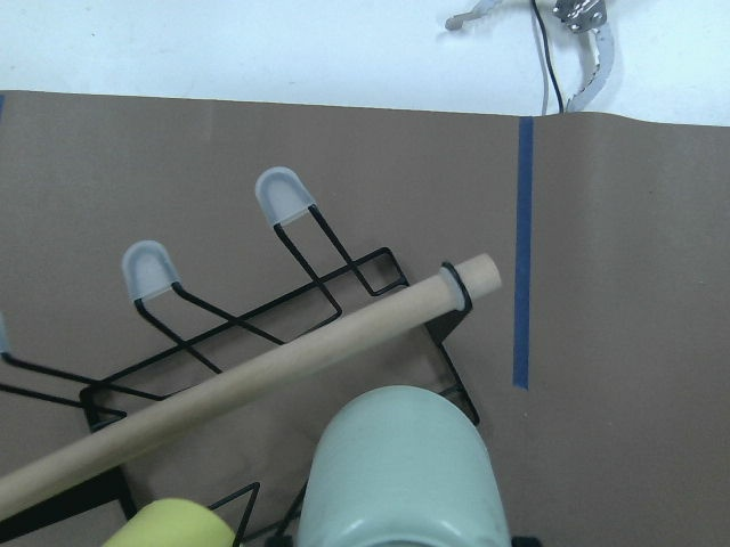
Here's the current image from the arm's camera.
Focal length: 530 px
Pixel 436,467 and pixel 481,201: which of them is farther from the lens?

pixel 481,201

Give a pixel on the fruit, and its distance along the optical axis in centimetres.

no fruit in view

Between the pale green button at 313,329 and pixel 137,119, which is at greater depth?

no pale green button in view

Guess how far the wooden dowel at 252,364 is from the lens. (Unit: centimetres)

18.4

